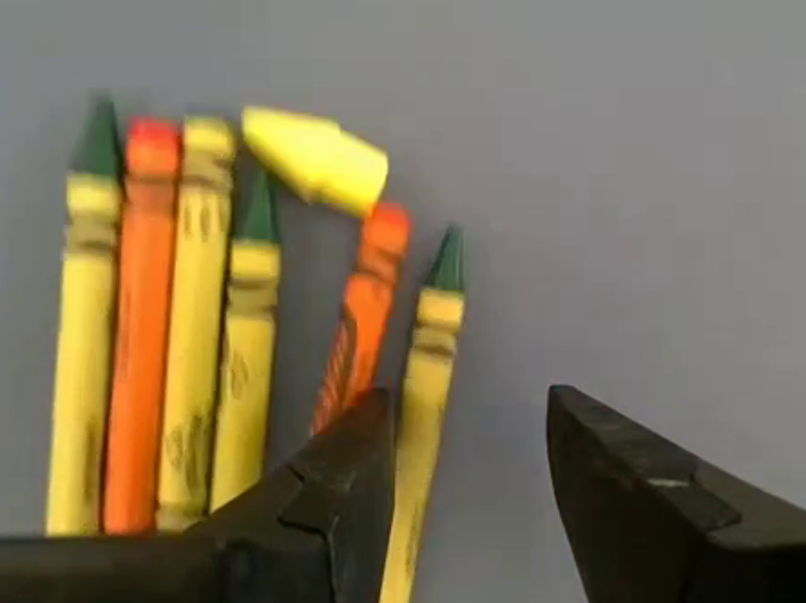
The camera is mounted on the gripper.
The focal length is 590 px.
1. If the picture were mirrored top-to-bottom, would the yellow crayon located at 256,268 then sit nearer the top edge than the yellow cone-shaped cap located at 332,165?
yes
2. The slim orange-red crayon located at 151,147 would fall on which page of a book spread, left or right, if the image is printed mirrored?
right
3. If the arm must grab whichever item is horizontally nearer the right edge of the image, which does it take, the slim orange-red crayon located at 151,147 or the yellow cone-shaped cap located at 332,165?
the yellow cone-shaped cap
4. Picture a shutter sliding up over the image from the bottom. Which gets covered first: the yellow crayon located at 256,268 or the yellow cone-shaped cap located at 332,165?
the yellow crayon
